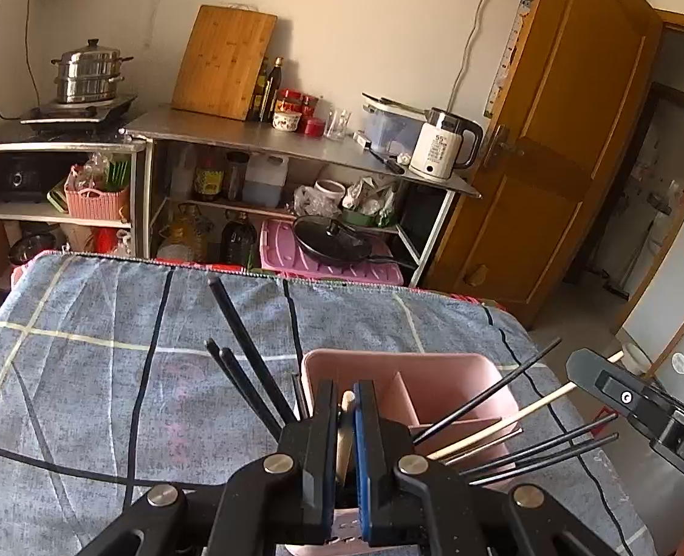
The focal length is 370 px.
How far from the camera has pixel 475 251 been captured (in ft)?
5.04

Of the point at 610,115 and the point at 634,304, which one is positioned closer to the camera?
the point at 610,115

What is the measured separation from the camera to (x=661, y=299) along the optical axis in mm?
1958

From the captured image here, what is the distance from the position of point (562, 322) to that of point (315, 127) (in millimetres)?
2032

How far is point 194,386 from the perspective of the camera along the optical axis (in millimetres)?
331

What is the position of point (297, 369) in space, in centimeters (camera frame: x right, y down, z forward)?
(-4.8, 9.8, 39.0)

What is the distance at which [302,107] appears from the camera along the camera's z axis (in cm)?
136.7

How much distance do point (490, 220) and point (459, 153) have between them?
390 mm

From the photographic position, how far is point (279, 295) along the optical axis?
490 mm

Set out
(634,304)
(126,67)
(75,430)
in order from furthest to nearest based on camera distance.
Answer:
(634,304) > (126,67) > (75,430)

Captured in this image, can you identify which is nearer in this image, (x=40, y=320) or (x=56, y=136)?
(x=40, y=320)

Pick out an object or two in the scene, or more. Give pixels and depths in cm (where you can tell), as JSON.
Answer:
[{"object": "steamer pot", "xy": [88, 73], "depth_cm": 86.4}, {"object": "wooden door", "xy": [553, 124], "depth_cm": 124.1}, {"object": "kettle", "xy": [444, 143], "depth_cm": 113.2}, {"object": "pink divided utensil holder", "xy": [413, 386], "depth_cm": 26.4}, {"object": "blue checked tablecloth", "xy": [79, 404], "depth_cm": 26.9}, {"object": "pale wooden chopstick", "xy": [347, 428]}]

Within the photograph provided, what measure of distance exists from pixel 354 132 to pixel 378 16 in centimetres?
51.9

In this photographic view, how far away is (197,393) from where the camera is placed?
0.33 m

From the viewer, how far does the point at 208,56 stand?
1166mm

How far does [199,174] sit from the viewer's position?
1336 millimetres

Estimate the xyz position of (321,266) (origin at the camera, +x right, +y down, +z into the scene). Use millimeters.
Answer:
(-75, -41, 1332)

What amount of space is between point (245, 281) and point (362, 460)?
435 mm
